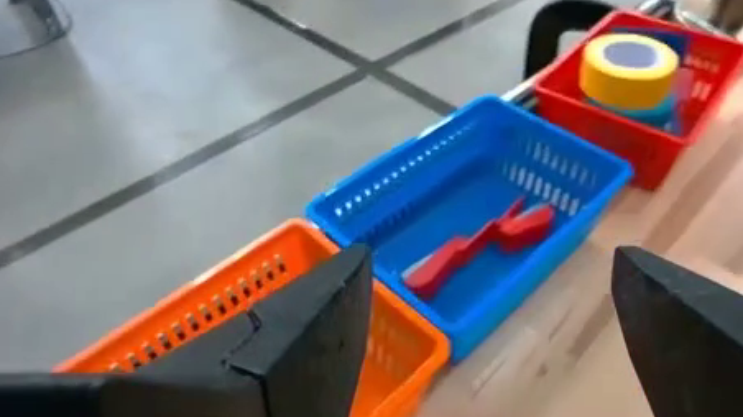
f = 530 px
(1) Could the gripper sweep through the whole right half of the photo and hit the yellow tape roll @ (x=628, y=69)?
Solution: Yes.
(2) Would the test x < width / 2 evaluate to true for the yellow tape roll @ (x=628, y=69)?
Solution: No.
